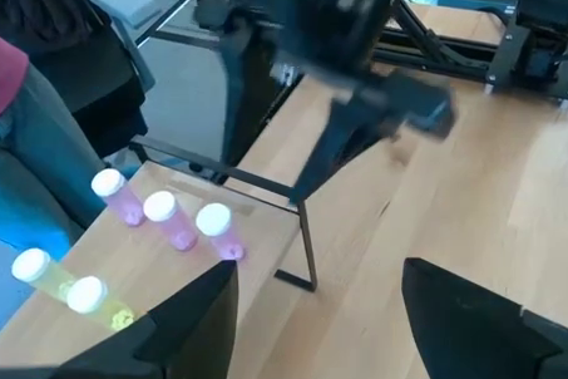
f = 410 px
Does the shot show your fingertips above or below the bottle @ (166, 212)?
Below.
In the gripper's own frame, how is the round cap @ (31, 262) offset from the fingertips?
Left: 21.5 cm, down: 9.9 cm, forward: 19.0 cm.
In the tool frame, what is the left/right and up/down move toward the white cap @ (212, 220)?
Left: 6.9 cm, down: 6.5 cm.
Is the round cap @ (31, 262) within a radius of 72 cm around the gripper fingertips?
Yes.
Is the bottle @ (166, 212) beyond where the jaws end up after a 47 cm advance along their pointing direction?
No.
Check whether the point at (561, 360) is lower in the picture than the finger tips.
Yes.
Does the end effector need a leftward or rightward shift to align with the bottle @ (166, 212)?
Left.
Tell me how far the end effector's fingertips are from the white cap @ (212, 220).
Roughly 22.0 cm.
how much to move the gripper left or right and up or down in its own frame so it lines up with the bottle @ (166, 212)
Left: 11.0 cm, down: 6.4 cm.
